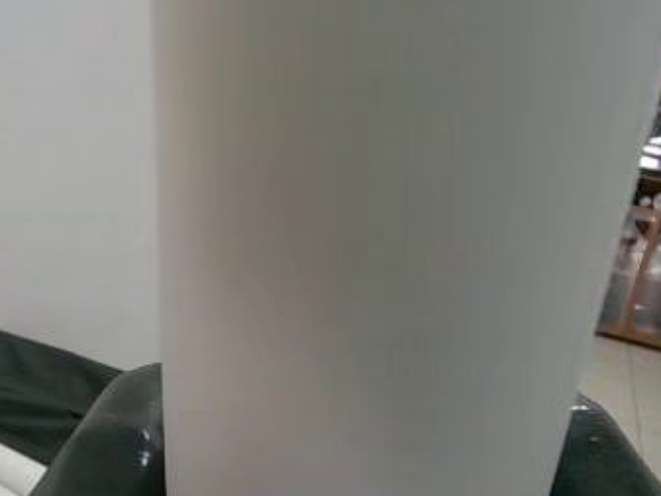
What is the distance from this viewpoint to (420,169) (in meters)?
0.055

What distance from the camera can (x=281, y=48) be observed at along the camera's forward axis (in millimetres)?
55

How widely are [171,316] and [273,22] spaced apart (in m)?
0.022

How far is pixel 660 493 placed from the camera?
67 mm

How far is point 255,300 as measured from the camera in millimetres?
54

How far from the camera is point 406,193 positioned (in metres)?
0.055

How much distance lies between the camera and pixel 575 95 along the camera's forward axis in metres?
0.055

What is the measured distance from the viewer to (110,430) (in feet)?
0.222

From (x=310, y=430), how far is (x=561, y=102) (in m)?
0.027

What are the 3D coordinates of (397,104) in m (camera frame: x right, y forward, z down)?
(0.004, 0.054, -0.009)

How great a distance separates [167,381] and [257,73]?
23mm

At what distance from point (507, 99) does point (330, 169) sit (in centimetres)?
1.2

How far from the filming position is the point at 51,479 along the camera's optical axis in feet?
0.206

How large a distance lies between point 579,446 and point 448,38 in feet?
0.126

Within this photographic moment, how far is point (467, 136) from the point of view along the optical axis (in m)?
0.055

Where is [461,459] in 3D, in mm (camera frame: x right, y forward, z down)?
(9, 54, 14)

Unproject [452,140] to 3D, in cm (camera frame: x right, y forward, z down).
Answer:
(0.8, 5.5, -0.7)
